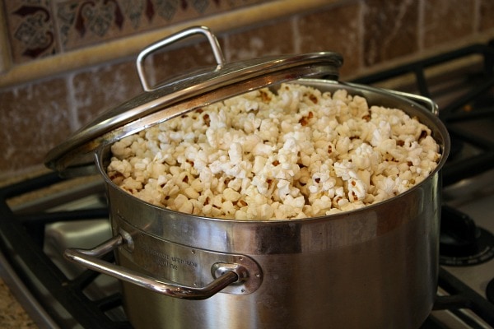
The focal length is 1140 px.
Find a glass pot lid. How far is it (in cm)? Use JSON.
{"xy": [183, 95], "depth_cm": 77.4}
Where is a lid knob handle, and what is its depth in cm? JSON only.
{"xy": [174, 39], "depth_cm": 83.3}
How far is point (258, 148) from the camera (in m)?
0.83
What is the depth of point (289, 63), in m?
0.80
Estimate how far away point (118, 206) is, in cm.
78.2
